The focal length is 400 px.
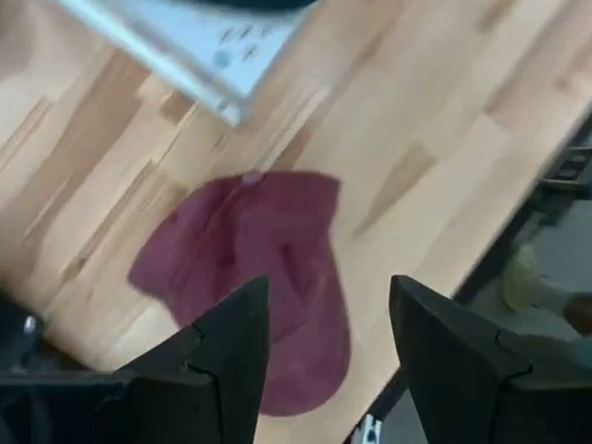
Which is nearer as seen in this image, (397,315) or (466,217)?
(397,315)

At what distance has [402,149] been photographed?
39.3 cm

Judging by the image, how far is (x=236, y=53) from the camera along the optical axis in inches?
8.88

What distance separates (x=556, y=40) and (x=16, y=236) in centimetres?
55.2

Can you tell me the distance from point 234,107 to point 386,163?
0.153 m

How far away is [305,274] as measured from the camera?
1.035ft

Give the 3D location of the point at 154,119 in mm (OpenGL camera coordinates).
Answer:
(-124, 90, -349)

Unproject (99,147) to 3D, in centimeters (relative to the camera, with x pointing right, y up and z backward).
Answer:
(-17.0, 6.4, -34.2)

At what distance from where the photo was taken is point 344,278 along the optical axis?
0.391 metres

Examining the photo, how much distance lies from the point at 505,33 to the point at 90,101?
40.1 cm

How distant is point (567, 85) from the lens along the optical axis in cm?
42.1

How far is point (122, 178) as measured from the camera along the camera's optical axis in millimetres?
347

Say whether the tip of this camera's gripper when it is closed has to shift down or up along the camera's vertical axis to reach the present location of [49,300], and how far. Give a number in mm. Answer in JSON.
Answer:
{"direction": "down", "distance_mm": 48}

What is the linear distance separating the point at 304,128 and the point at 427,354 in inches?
12.41

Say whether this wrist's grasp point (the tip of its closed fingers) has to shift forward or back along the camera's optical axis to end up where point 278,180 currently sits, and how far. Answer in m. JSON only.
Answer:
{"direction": "forward", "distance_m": 0.206}

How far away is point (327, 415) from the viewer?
39.9 centimetres

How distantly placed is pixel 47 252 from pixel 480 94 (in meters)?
0.434

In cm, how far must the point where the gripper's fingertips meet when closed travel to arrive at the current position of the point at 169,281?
23.8

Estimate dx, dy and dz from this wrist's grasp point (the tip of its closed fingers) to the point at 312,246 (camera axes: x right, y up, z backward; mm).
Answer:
(4, 1, -202)

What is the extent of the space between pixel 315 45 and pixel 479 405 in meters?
0.362

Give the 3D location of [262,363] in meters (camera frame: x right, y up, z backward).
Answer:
(-0.008, -0.033, -0.092)

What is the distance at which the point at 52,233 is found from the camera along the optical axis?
0.339 metres

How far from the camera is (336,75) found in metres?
0.375

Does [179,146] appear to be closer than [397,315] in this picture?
No

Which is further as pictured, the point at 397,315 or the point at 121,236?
the point at 121,236
